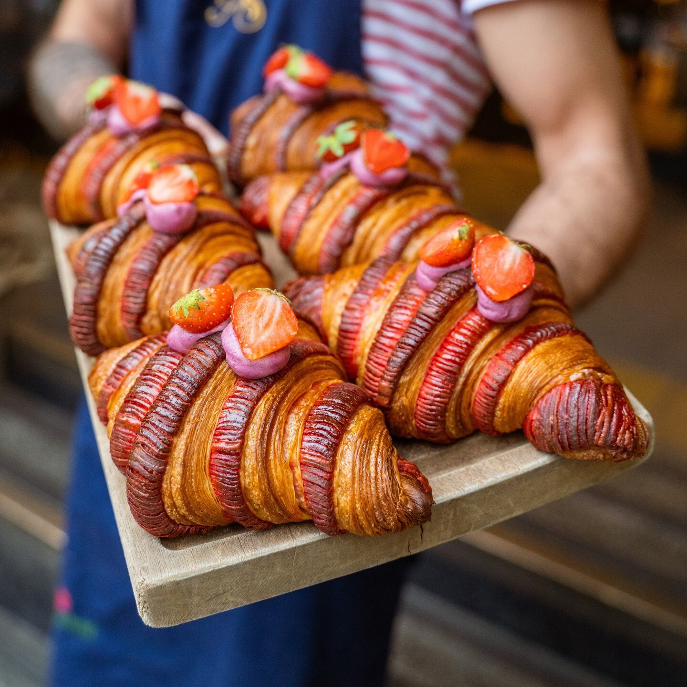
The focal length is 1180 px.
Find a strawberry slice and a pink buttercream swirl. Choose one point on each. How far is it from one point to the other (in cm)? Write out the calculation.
Strawberry slice: pixel (263, 322), depth ≈ 47.0 cm
Pink buttercream swirl: pixel (252, 365), depth ≈ 47.1 cm
Gap in the image plane ≈ 1.8 cm
Depth gap = 47.1 − 47.0 = 0.1 cm
Distance = √(gap in the image plane² + depth gap²) = √(1.8² + 0.1²) = 1.8 cm
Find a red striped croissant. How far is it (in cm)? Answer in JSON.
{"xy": [471, 361], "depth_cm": 50.8}
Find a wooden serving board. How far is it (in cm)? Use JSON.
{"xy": [301, 547], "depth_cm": 48.5}
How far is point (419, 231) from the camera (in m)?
0.576
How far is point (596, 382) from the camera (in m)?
0.489
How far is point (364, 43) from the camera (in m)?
0.734
